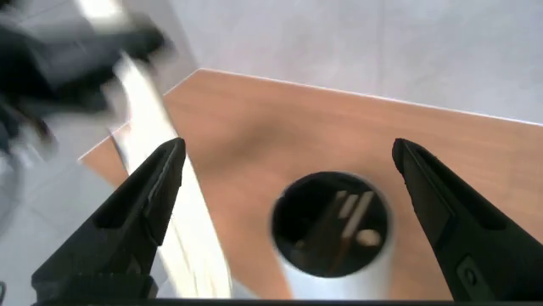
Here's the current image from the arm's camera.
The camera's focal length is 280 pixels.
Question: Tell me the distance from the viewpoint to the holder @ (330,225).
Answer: About 33.8 cm from the camera.

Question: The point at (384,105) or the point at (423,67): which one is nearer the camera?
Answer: The point at (423,67) is closer to the camera.

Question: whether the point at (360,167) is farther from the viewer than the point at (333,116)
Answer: No.

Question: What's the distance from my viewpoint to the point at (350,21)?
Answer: About 66.7 cm from the camera.

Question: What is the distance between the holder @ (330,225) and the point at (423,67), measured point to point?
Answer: Estimated: 50.1 cm.

